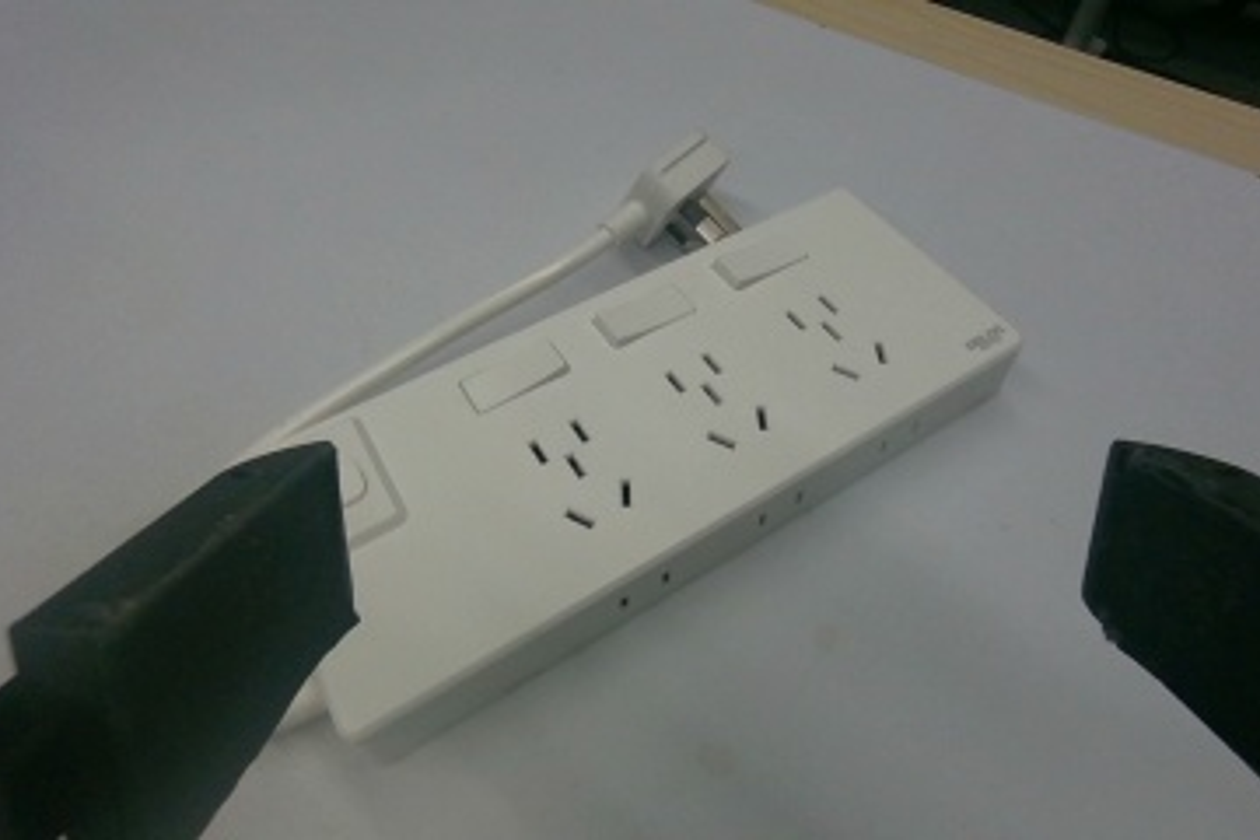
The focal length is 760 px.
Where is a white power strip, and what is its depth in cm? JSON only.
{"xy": [579, 463], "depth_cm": 20.1}
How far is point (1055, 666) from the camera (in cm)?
19.5
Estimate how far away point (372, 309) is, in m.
0.267
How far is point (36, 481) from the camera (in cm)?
22.8
